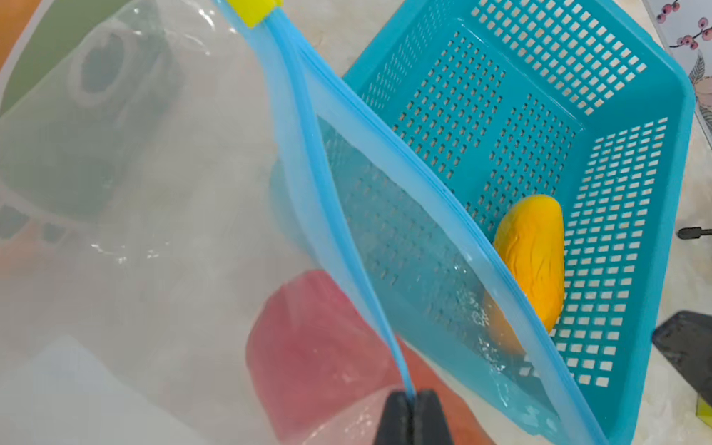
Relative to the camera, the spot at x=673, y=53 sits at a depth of 25.9 inches.
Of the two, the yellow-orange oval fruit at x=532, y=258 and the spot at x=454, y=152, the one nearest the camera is the yellow-orange oval fruit at x=532, y=258.
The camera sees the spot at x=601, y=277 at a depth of 14.5 inches.
